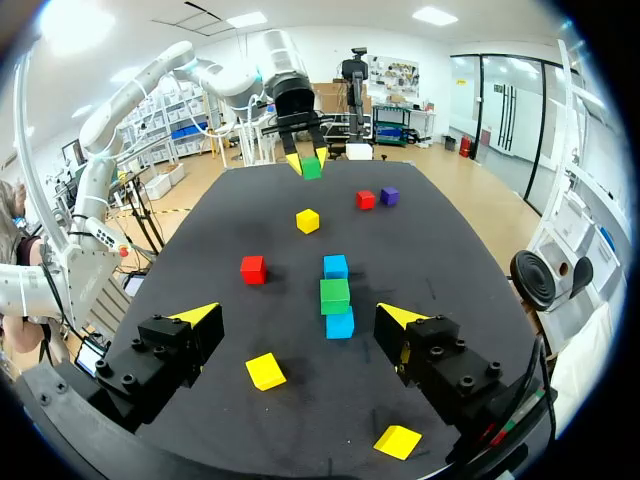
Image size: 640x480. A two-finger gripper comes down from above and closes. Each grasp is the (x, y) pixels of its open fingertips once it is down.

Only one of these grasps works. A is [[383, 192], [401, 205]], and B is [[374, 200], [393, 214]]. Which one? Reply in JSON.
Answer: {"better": "A", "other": "misses"}

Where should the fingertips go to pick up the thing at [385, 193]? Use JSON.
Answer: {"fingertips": [[376, 196], [402, 201]]}

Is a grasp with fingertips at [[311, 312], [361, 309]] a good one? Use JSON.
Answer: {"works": true}

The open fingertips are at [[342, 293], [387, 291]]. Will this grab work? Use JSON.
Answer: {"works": false, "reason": "finger_hits_object"}

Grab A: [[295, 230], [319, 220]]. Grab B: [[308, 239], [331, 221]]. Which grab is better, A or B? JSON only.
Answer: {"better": "A", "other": "slips"}

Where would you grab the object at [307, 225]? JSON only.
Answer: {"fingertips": [[292, 228], [320, 219]]}

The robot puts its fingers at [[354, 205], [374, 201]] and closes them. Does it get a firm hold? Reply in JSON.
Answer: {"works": true}

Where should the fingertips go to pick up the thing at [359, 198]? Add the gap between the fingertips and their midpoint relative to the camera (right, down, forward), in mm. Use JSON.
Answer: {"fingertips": [[350, 199], [378, 208]], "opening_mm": 68, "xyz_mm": [129, -63, 451]}

